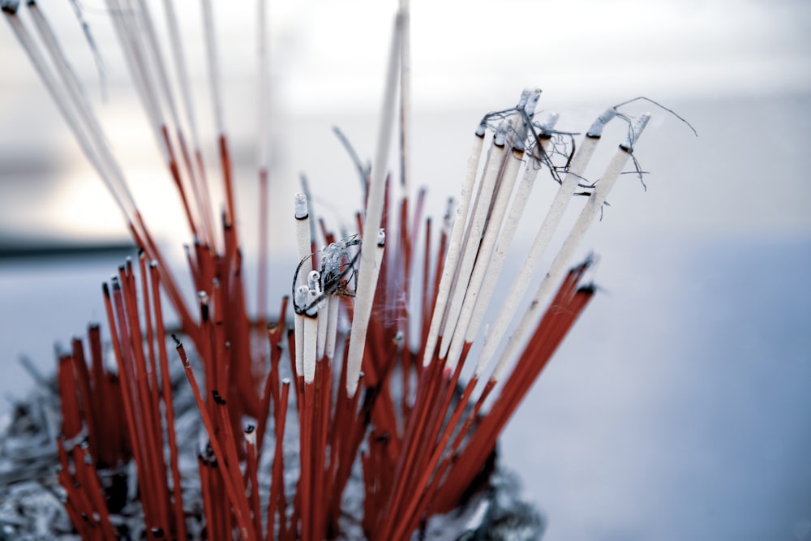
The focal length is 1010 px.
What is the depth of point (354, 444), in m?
0.492
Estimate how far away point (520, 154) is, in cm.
39.3
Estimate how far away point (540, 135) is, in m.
0.395
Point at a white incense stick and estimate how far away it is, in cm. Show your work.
Position in the image: (372, 221)
Endpoints: (349, 396), (398, 13)
Apparent size = √((398 − 349)² + (396 − 13)²) = 386 px
Physical size ≈ 14.5 cm
Depth = focal length × physical size ÷ apparent size = 1010 × 14.5 ÷ 386 = 37.9 cm
